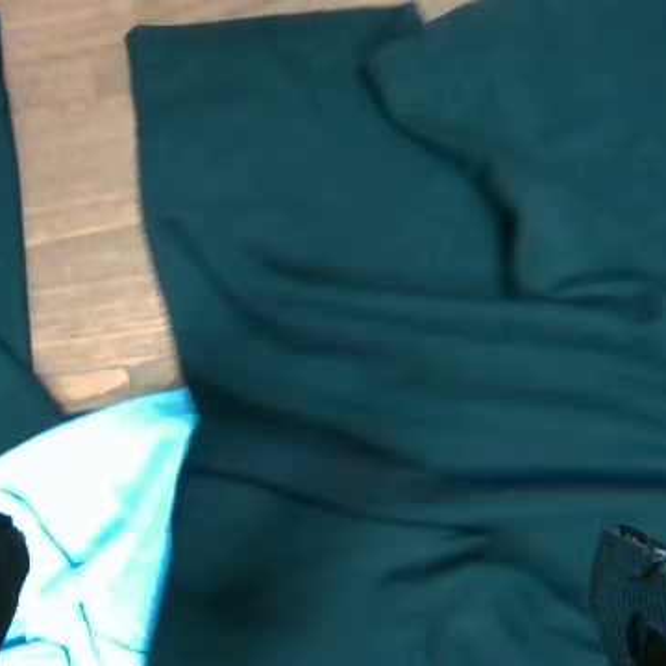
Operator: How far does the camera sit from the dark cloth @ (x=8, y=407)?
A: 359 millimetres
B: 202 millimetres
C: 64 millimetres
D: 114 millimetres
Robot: A
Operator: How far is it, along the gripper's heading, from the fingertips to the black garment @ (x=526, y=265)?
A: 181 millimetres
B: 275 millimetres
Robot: B
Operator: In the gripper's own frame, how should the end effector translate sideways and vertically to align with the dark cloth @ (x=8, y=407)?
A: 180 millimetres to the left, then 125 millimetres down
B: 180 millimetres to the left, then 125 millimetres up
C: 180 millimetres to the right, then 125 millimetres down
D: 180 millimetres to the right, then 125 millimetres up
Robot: A
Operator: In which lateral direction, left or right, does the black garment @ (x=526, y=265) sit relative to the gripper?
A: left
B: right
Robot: B
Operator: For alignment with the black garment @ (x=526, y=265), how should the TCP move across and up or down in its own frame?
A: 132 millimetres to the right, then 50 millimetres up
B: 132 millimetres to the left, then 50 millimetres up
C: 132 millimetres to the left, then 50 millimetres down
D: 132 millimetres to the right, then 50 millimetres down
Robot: D
